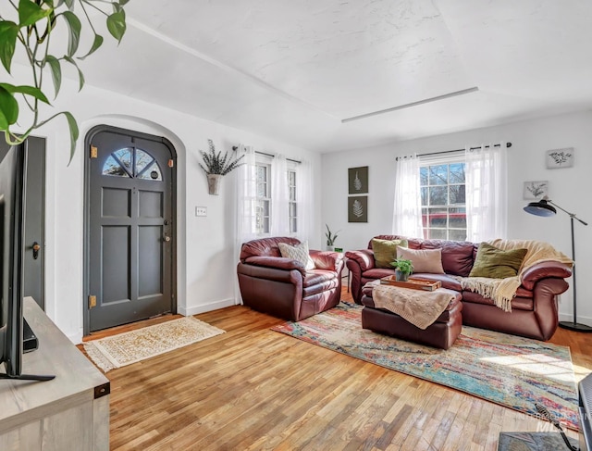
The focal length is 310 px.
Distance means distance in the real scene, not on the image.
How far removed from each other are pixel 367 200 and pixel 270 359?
3436 mm

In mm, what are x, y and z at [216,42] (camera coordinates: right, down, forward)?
(-582, -1347, 2295)

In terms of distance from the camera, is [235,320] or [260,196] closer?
[235,320]

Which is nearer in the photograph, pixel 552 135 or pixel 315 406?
pixel 315 406

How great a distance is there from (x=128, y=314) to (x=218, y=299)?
1.06 metres

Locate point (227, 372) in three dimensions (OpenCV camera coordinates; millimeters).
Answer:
(-516, 1101, 2336)

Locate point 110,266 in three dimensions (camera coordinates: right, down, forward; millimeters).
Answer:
(-1945, 427, 3273)

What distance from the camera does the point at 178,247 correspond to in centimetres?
378

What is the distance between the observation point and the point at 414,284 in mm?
2971

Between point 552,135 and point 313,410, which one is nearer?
point 313,410

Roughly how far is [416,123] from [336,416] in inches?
142

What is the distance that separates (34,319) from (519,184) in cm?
476

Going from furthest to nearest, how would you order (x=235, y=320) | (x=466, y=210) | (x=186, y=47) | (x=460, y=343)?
(x=466, y=210)
(x=235, y=320)
(x=460, y=343)
(x=186, y=47)

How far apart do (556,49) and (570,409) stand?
2.46 metres

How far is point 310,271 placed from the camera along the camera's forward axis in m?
4.00

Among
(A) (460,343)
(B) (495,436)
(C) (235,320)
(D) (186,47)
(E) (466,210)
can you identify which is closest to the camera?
(B) (495,436)

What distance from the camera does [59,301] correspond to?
2.81 m

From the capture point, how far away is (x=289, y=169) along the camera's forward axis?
5242mm

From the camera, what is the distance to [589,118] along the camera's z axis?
3506 mm

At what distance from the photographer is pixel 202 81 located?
2887mm

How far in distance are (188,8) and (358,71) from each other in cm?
146

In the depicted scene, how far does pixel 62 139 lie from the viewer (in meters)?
2.79

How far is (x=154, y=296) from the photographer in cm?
362
